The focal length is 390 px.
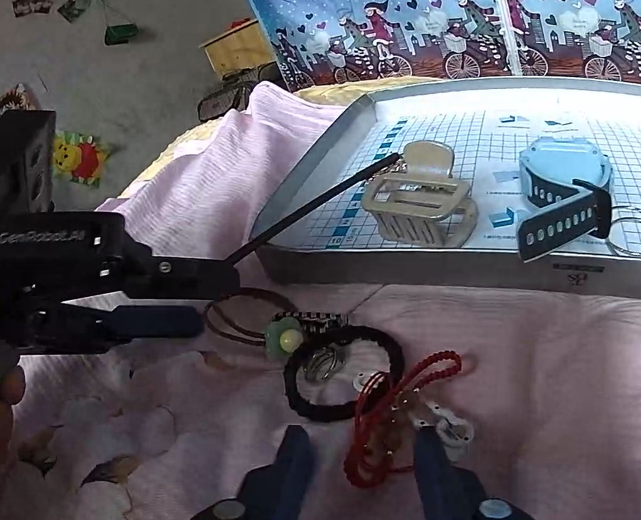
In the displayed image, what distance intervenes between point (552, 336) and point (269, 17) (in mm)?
1284

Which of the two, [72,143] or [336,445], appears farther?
[72,143]

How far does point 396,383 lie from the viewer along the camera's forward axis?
0.462ft

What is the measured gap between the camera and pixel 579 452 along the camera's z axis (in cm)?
9.4

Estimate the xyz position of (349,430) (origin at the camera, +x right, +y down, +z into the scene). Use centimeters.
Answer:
(0.9, 5.7, 12.0)

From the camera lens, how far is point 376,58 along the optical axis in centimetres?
99.0

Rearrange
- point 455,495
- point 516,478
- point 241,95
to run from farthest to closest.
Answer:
point 241,95 → point 516,478 → point 455,495

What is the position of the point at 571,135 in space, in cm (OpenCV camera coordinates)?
(19.4, -11.2, 25.2)

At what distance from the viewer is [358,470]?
10.6 centimetres

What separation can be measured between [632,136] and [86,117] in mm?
2211

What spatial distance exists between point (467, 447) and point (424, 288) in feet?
0.29

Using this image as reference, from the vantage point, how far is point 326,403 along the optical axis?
0.467ft

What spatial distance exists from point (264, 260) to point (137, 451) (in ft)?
0.44

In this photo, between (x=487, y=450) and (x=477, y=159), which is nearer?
(x=487, y=450)

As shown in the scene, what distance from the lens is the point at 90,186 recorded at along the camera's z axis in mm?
1777

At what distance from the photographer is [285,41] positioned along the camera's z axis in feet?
3.65

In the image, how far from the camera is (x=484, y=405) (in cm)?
12.5

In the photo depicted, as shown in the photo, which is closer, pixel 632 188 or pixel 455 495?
pixel 455 495

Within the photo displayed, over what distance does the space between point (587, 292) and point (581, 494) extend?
0.09 m

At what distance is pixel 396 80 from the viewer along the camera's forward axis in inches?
20.08

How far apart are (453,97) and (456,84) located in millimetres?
14

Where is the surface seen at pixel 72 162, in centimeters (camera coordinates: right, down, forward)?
(-128.9, -57.4, 167.6)

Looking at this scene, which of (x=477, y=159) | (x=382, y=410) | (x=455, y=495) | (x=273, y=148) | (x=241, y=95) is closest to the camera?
(x=455, y=495)
